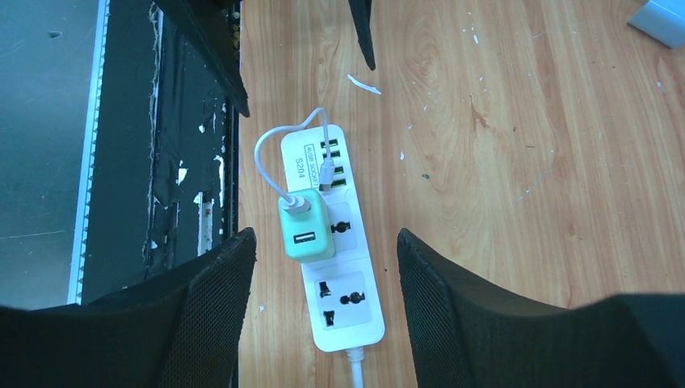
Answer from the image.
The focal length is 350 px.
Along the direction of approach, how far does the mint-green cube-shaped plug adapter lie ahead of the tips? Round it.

3 centimetres

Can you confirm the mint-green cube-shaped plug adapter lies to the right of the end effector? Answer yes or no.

no

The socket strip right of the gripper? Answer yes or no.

yes

